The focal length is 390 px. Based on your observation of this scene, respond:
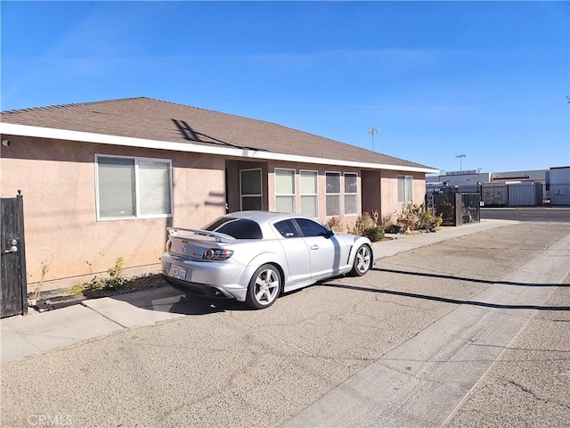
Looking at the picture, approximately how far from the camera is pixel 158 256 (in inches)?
373

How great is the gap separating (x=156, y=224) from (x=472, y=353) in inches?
287

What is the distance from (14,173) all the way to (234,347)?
561 centimetres

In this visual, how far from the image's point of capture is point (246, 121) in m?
17.0

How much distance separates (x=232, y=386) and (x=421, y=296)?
13.8 feet

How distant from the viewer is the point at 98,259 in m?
8.37

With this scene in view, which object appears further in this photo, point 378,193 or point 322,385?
point 378,193

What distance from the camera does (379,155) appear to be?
786 inches

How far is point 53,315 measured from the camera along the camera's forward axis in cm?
574

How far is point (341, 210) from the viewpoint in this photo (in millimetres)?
15234

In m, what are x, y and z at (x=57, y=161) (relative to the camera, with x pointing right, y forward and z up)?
(-4.49, 7.73, 1.03)

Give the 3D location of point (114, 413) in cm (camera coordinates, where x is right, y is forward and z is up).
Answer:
(-139, 320, -163)

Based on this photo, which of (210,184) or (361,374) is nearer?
(361,374)

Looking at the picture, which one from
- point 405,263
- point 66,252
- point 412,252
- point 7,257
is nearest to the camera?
point 7,257

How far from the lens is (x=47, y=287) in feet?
23.6

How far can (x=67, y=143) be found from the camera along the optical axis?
7844 mm

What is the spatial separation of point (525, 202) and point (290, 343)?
48.5 meters

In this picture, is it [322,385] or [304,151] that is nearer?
[322,385]

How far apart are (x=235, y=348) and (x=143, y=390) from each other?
1207mm

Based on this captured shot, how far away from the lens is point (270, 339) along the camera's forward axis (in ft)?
15.8

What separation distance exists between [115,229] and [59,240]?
1.14 meters

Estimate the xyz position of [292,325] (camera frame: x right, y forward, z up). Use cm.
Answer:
(10, 533, -151)

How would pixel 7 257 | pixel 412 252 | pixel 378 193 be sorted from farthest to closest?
pixel 378 193 → pixel 412 252 → pixel 7 257
